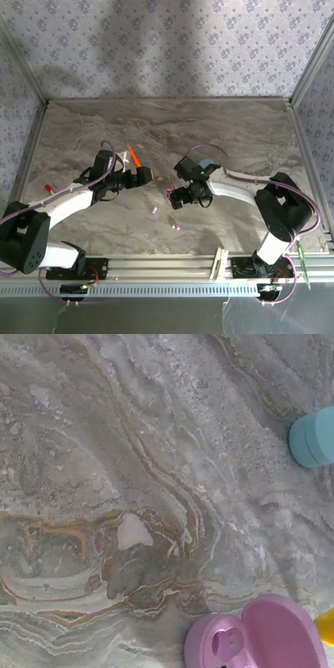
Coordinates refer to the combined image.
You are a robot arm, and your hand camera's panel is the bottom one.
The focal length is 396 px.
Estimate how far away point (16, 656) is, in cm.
15.3
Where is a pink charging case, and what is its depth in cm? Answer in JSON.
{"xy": [253, 658], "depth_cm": 21.5}
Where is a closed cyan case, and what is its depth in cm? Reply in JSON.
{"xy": [321, 437], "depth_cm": 27.9}
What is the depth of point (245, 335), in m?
0.277
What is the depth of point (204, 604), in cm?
22.1
